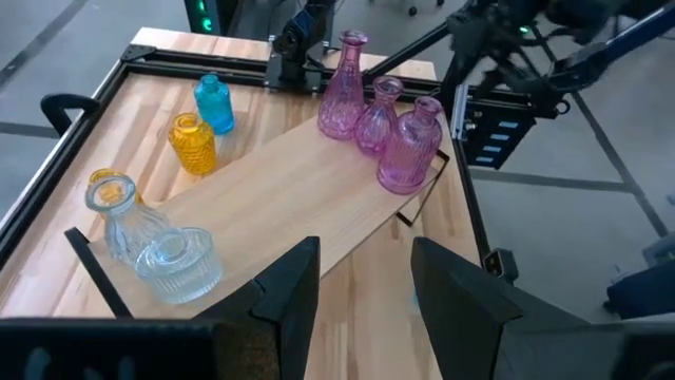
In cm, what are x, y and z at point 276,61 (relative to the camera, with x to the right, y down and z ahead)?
(-14.8, -30.8, 80.1)

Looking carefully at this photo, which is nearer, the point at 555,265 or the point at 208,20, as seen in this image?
the point at 555,265

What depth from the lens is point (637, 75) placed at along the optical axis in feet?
8.989

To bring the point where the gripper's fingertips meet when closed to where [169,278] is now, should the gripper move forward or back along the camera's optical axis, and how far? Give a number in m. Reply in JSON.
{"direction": "forward", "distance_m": 0.188}

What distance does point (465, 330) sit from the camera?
2.80 inches

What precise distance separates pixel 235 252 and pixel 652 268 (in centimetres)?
166.1

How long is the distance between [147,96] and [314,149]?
0.458 m

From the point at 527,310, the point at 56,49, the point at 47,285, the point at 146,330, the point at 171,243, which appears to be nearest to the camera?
the point at 146,330

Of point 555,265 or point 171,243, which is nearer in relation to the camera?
point 171,243

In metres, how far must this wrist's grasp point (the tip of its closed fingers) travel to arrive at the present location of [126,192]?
0.262

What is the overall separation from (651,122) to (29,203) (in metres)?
3.290

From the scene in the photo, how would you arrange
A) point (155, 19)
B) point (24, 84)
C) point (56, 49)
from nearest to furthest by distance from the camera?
1. point (24, 84)
2. point (56, 49)
3. point (155, 19)

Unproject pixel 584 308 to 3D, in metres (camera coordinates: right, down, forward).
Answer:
(1.075, 0.509, 1.481)

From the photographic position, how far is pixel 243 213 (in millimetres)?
414

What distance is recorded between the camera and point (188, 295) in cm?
33.2

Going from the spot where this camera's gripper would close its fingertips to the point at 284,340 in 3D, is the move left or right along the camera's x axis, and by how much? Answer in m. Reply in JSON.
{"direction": "left", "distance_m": 0.020}

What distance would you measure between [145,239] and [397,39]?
2.548 meters

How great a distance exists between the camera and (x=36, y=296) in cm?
46.4

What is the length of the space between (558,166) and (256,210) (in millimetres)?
2112

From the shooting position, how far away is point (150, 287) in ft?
1.040

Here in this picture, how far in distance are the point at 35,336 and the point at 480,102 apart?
35.46 inches

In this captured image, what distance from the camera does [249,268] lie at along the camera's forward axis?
1.227 ft

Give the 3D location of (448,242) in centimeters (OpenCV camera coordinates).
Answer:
(19.1, 8.7, 59.7)

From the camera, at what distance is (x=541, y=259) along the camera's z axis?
5.272ft

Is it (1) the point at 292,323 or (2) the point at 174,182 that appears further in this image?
(2) the point at 174,182

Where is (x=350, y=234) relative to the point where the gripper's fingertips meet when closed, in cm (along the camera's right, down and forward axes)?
(0.3, 3.2, 30.5)

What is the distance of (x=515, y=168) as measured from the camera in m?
1.944
